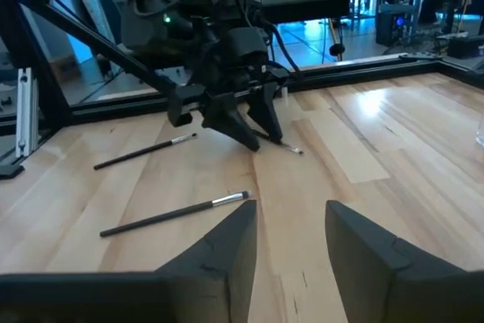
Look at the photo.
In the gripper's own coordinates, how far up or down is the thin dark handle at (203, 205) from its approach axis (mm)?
down by 83
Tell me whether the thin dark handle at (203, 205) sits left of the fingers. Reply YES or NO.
YES.
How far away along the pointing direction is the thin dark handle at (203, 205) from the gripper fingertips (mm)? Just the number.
155
